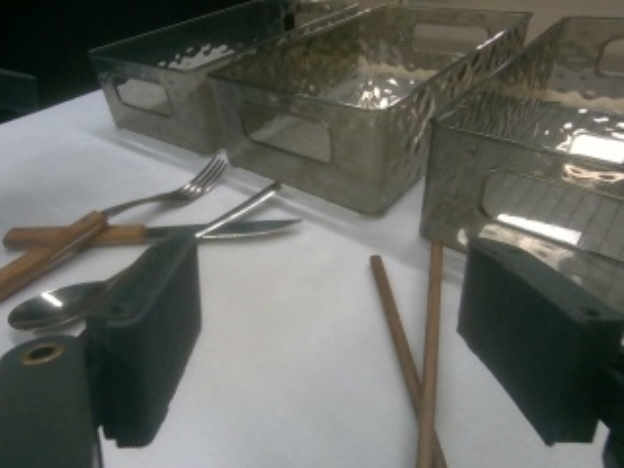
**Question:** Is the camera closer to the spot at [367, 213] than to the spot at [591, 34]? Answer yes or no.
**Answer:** Yes

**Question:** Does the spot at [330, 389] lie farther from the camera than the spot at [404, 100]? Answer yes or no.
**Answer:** No

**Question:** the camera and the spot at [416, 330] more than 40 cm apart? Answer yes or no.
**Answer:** No

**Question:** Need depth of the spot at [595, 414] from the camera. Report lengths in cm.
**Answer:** About 6.5 cm from the camera.

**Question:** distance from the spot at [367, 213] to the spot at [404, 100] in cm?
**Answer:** Looks like 7.5 cm.

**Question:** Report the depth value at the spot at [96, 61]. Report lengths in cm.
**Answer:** I'd say 39.2 cm.

